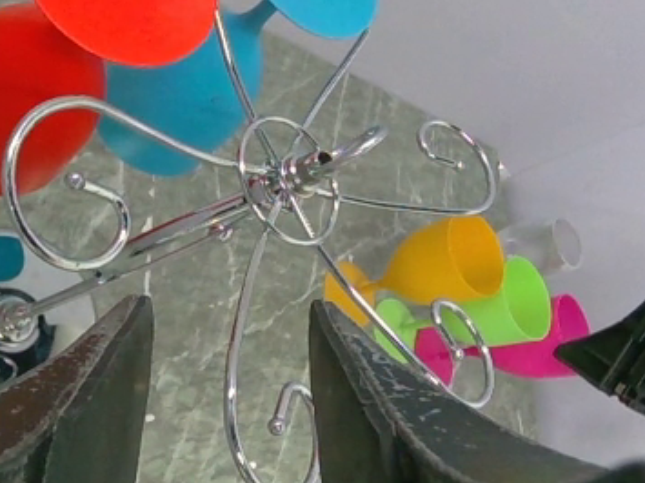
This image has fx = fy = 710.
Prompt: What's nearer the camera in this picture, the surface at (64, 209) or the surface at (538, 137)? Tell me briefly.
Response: The surface at (64, 209), it seems.

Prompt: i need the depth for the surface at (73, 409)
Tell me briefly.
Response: Its depth is about 8.1cm.

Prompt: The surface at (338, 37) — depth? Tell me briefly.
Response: I'd say 31.0cm.

